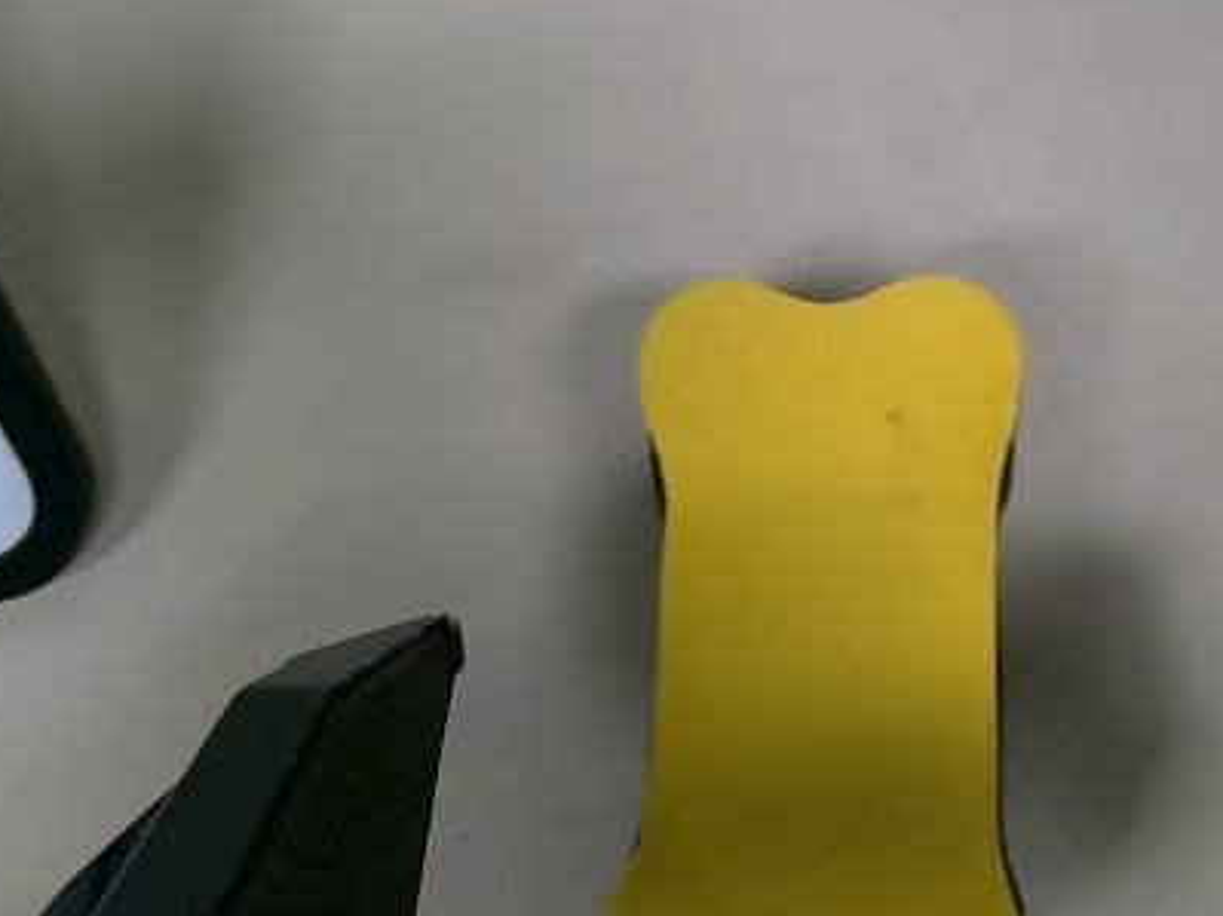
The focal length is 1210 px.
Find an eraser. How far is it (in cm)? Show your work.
Position in the image: (832, 687)
Endpoints: (656, 693), (996, 688)
Span in the image = √((996 − 656)² + (693 − 688)²) = 340 px
Actual span ≈ 2.9 cm
Depth = focal length × actual span ÷ span in the image = 1210 × 2.9 ÷ 340 = 10.3 cm
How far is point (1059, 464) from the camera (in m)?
0.122
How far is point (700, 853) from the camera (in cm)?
10.0
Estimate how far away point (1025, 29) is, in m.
0.125
